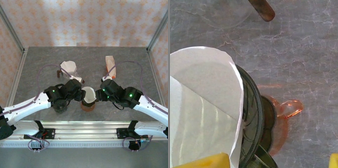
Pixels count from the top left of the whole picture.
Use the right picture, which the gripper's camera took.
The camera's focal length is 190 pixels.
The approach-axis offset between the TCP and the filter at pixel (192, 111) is 7.9 centimetres.
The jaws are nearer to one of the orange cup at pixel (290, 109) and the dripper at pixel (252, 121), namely the dripper.
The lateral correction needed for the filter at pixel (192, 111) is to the left.
